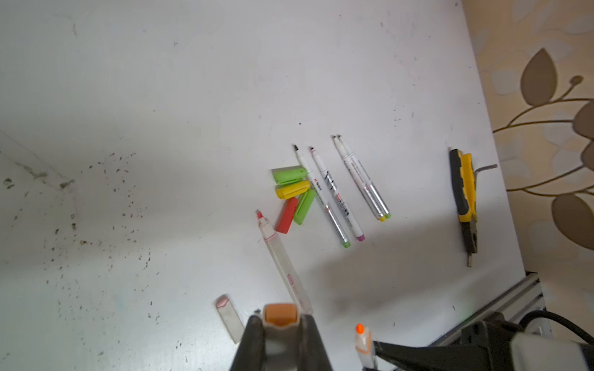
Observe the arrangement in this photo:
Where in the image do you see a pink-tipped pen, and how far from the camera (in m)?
[282,261], 0.261 m

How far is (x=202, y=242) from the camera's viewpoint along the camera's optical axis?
0.224 metres

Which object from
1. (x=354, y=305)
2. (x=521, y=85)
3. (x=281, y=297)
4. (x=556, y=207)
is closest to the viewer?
(x=281, y=297)

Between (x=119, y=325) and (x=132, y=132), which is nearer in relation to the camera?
(x=119, y=325)

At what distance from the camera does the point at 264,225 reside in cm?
25.5

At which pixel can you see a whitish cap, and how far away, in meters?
(279, 366), 0.081 meters

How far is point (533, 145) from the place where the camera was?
58.4 centimetres

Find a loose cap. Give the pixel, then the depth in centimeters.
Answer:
(230, 319), 22.5 centimeters

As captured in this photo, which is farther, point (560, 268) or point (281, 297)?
point (560, 268)

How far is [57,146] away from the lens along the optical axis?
0.180m

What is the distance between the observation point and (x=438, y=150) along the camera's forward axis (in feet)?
1.509

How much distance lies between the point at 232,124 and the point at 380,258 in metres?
0.256

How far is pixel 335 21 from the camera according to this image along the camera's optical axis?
1.237 feet

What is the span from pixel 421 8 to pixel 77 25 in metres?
0.582

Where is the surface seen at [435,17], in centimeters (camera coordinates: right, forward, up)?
(29.3, 54.3, 33.3)

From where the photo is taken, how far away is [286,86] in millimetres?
307

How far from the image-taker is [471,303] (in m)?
0.433

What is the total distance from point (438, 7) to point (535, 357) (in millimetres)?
650

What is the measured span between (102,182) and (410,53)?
1.685 feet

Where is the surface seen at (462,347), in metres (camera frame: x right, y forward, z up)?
(0.122, 0.183, -0.112)
